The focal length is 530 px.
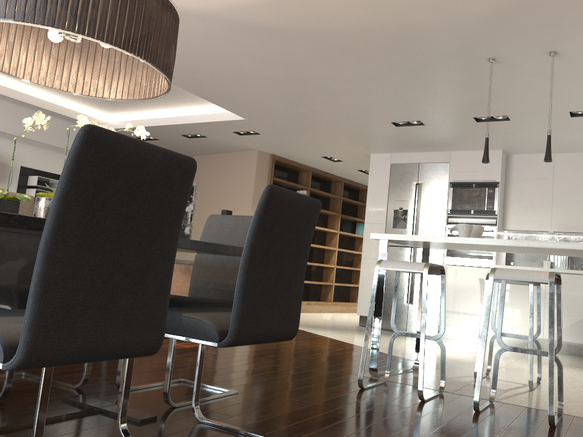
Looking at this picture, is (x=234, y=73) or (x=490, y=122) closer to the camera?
(x=234, y=73)

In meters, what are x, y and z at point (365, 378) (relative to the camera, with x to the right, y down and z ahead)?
(0.51, 1.09, 3.59)

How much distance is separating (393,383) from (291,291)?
5.80 ft

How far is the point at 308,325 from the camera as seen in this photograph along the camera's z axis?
6928 mm

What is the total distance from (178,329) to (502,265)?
546 cm

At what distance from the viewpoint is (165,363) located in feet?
11.8

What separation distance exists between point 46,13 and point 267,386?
217cm

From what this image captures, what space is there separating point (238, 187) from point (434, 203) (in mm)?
3137

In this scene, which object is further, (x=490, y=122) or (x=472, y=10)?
(x=490, y=122)

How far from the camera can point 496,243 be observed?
10.8ft

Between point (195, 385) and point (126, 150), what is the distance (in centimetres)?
134

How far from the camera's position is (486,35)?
12.2 feet

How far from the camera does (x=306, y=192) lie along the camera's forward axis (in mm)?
9142

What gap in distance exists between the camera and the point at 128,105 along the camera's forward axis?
292 inches

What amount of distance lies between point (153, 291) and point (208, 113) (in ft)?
19.7

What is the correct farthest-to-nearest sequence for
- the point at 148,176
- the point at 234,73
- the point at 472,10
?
the point at 234,73
the point at 472,10
the point at 148,176

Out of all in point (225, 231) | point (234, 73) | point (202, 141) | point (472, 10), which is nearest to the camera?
point (225, 231)

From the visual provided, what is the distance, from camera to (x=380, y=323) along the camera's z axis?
12.0ft

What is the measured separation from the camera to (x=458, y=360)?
15.7ft

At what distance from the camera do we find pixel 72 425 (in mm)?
2176

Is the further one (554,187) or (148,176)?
(554,187)

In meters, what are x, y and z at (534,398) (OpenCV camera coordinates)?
(1.56, 1.17, 3.29)

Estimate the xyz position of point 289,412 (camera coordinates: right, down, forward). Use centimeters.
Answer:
(-1, 93, 257)
